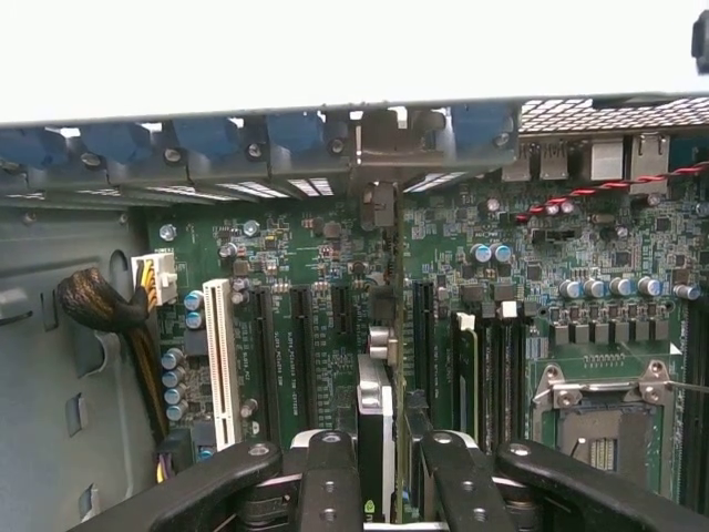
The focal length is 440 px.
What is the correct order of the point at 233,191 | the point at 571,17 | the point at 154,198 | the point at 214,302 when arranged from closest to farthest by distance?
the point at 571,17, the point at 233,191, the point at 154,198, the point at 214,302

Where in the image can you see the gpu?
[378, 410]

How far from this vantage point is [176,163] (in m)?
0.107

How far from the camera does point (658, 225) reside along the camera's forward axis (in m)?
0.220

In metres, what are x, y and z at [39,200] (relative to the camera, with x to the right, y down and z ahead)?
(-0.097, -0.022, 0.134)

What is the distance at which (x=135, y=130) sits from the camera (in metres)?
0.096

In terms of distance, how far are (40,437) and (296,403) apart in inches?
4.40

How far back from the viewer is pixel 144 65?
0.065 m

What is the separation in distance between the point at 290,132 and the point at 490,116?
44mm

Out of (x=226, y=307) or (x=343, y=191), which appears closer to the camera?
(x=343, y=191)

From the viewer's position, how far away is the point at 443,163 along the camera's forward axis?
0.358ft

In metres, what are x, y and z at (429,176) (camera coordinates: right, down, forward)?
(0.024, -0.029, 0.135)

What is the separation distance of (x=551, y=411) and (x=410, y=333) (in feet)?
0.288

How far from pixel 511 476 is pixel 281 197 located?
0.529 ft

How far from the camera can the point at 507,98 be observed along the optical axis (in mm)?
68

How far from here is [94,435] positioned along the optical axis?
178mm

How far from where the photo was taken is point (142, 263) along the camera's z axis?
0.195 m

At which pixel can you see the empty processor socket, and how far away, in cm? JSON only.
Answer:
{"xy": [603, 415], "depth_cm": 22.9}

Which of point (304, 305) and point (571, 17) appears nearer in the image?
point (571, 17)

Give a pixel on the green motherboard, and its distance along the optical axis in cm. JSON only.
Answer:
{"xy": [300, 267], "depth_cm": 22.0}
